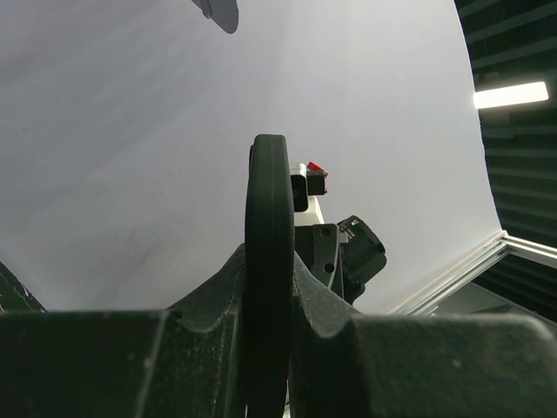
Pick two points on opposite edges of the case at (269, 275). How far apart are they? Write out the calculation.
Actual size ~ 1.3 cm
Opposite edges: (245, 275), (292, 276)
Size in the image = sqrt((292 - 245)**2 + (276 - 275)**2) = 47 px
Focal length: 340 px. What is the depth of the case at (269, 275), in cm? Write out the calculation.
Depth = focal length * actual size / size in the image = 340 * 1.3 / 47 = 9.4 cm
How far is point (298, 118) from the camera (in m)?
0.65
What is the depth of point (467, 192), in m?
0.81
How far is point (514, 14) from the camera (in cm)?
192.7
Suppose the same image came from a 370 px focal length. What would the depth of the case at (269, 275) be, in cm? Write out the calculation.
Depth = focal length * actual size / size in the image = 370 * 1.3 / 47 = 10.2 cm
